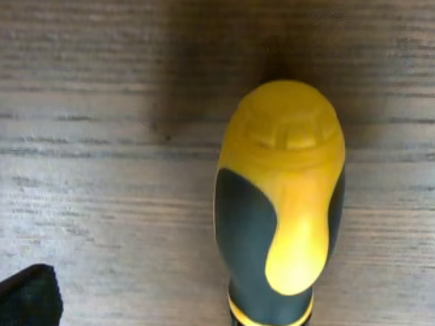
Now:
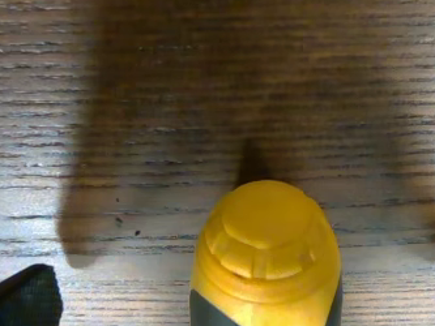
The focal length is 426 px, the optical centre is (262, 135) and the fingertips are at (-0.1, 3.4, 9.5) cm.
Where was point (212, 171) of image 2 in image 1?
[239, 81]
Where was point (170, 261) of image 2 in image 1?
[194, 168]
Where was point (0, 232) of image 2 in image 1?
[49, 132]
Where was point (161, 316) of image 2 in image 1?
[181, 222]
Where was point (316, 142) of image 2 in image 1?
[329, 60]
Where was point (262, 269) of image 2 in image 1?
[283, 140]
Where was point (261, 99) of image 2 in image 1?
[287, 17]
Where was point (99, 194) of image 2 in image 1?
[139, 100]
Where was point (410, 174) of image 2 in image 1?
[408, 94]
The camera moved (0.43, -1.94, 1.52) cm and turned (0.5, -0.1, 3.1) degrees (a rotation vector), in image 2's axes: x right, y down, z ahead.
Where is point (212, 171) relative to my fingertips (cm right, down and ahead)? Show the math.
Same point in image 1: (239, 81)
Lens distortion: small
Without the rotation = (239, 81) rotated by (-0.5, 0.1, -3.1) degrees = (237, 86)
Shift in y = 86 - 171 = -85 px
Pixels from centre = 86 - 135 = -49 px
Depth = (focal length × move down - pixels from centre × move ahead) / shift = (426 × (-1.94) - (-49) × 1.52) / (-85) = (-826.44 - (-74.48)) / (-85) = -751.96 / (-85) = 8.8 cm
Right of the camera = (x - centre x) × depth / focal length = (212 - 262) × 8.8 / 426 = -1.0 cm
Down from the camera = (y - centre y) × depth / focal length = (171 - 135) × 8.8 / 426 = 0.7 cm
From the fingertips = (right, down, depth) - fingertips = (-1.0, 0.7, 8.8) - (-0.1, 3.4, 9.5) = (-0.9, -2.7, -0.7) cm
Between the fingers? no
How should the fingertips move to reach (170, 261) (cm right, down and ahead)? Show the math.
Same point in image 1: (194, 168)
Lens distortion: small
Without the rotation = (194, 168) rotated by (-0.5, 0.1, -3.1) degrees = (197, 175)
Shift in y = 175 - 261 = -86 px
Pixels from centre = 175 - 135 = 40 px
Depth = (focal length × move down - pixels from centre × move ahead) / shift = (426 × (-1.94) - 40 × 1.52) / (-86) = (-826.44 - 60.8) / (-86) = -887.24 / (-86) = 10.3 cm
Right of the camera = (x - centre x) × depth / focal length = (170 - 262) × 10.3 / 426 = -2.2 cm
Down from the camera = (y - centre y) × depth / focal length = (261 - 135) × 10.3 / 426 = 3.0 cm
From the fingertips = (right, down, depth) - fingertips = (-2.2, 3.0, 10.3) - (-0.1, 3.4, 9.5) = (-2.1, -0.4, 0.8) cm
Between the fingers? maybe
